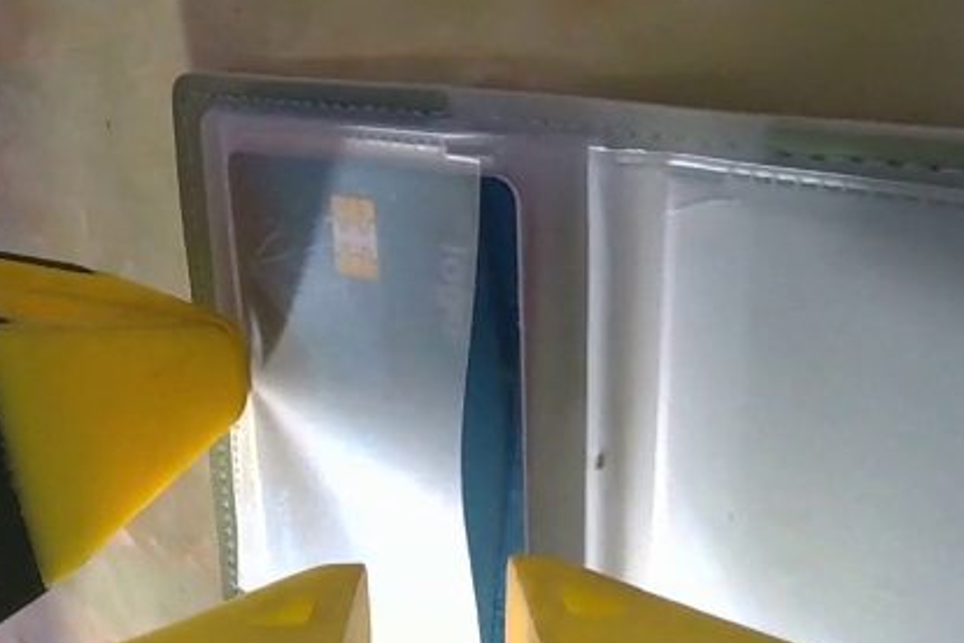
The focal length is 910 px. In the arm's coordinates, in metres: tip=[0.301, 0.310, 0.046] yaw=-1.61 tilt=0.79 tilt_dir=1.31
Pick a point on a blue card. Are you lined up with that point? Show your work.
Blue card: at (494, 457)
Spot straight below the gripper: (560, 519)
Gap right in the image ≈ -0.010 m
Gap up in the image ≈ 0.005 m
Image right, in the arm's axes = (cos(yaw), sin(yaw)) = (cos(-1.61), sin(-1.61)) = (-0.039, -0.999)
Image up, in the arm's axes = (-sin(yaw), cos(yaw)) = (0.999, -0.039)
Move = gap right × image right + gap up × image up = -0.010 × (-0.039, -0.999) + 0.005 × (0.999, -0.039) = (0.005, 0.010) m
Goal = tip + move = (0.301, 0.310) + (0.005, 0.010) = (0.306, 0.320) m
Length of the move = √(0.005² + 0.010²) = 0.011 m
Lined up (within 0.02 m)? 0.011 < 0.02, so yes
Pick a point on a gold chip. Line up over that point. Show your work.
Gold chip: at (352, 236)
Spot straight below the gripper: (560, 519)
Gap right in the image ≈ -0.035 m
Gap up in the image ≈ 0.030 m
Image right, in the arm's axes = (cos(yaw), sin(yaw)) = (cos(-1.61), sin(-1.61)) = (-0.039, -0.999)
Image up, in the arm's axes = (-sin(yaw), cos(yaw)) = (0.999, -0.039)
Move = gap right × image right + gap up × image up = -0.035 × (-0.039, -0.999) + 0.030 × (0.999, -0.039) = (0.031, 0.034) m
Goal = tip + move = (0.301, 0.310) + (0.031, 0.034) = (0.332, 0.344) m
Length of the move = √(0.031² + 0.034²) = 0.046 m
Lined up to begin with (within 0.02 m)? 0.046 ≥ 0.02, so no
